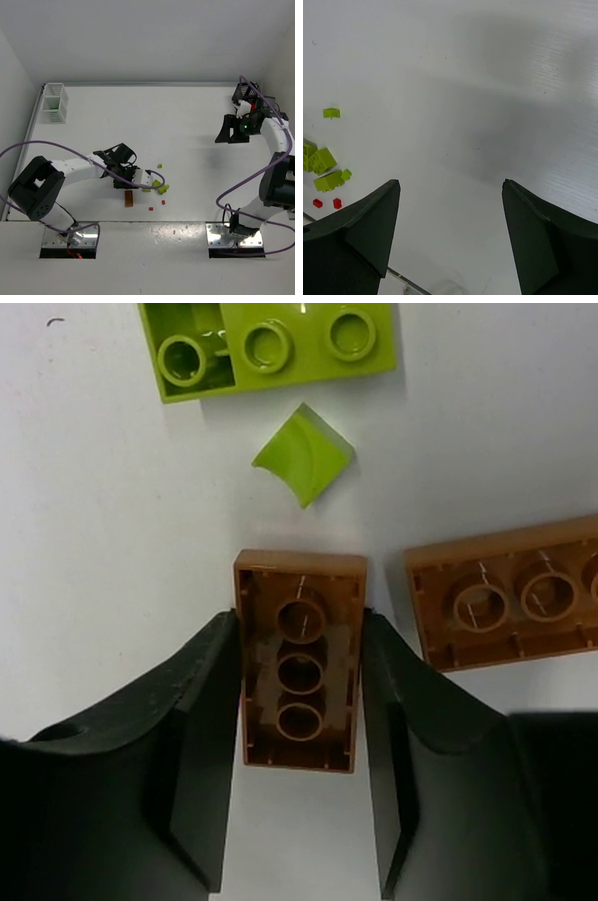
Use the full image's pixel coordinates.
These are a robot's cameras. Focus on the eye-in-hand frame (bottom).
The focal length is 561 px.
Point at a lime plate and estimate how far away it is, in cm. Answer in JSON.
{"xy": [258, 304], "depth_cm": 10.3}
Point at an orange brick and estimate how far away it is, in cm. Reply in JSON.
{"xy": [300, 673], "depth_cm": 14.5}
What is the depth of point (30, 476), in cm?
14.1
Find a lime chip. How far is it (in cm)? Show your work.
Position in the image: (304, 454)
Edges: (277, 432), (331, 480)
Apparent size = sqrt((331 - 277)^2 + (480 - 432)^2) = 72 px
Physical size: about 1.6 cm
Distance = focal length * physical size / apparent size = 561 * 1.6 / 72 = 12.5 cm
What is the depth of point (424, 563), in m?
0.130
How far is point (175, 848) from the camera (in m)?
0.076
